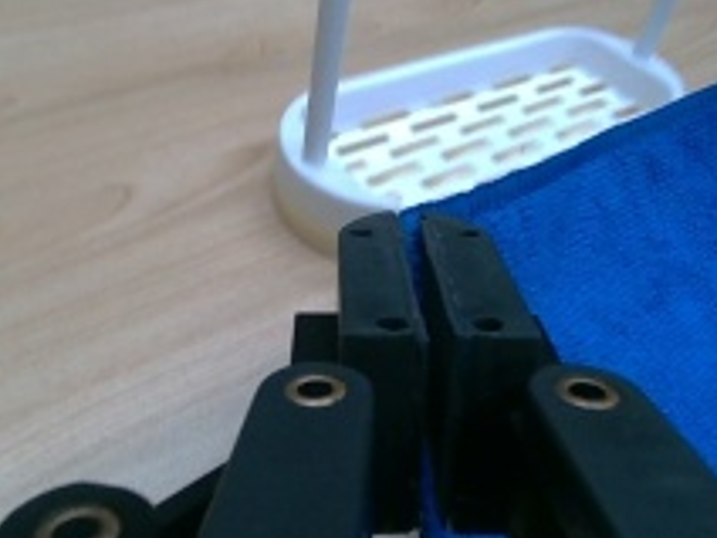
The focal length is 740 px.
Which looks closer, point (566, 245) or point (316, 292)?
point (566, 245)

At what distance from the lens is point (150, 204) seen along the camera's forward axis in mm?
232

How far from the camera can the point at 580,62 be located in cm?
30.2

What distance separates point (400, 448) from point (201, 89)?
0.741ft

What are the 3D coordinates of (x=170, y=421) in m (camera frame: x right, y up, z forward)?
(-0.047, -0.037, 0.182)

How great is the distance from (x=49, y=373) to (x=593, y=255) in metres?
0.138

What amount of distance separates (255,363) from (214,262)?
1.53 inches

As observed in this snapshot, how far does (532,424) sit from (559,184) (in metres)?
0.109

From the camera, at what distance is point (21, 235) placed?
0.215 metres

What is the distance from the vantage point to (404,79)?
0.264 metres

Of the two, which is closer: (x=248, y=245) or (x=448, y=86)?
(x=248, y=245)

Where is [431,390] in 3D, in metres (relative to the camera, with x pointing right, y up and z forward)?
(0.009, -0.014, 0.089)

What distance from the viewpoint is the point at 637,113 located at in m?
0.285

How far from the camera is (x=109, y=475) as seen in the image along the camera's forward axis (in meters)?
0.170

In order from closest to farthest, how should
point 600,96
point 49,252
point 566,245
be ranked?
1. point 566,245
2. point 49,252
3. point 600,96

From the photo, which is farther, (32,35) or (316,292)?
(32,35)

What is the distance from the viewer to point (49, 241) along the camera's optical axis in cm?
21.5

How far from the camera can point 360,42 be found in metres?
0.321

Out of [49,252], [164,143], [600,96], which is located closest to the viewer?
[49,252]

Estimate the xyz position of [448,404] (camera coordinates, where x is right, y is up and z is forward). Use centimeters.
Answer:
(1.0, -1.5, 8.2)

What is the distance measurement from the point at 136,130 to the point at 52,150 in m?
0.030

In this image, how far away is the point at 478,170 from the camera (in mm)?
247

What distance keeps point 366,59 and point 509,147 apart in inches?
3.38
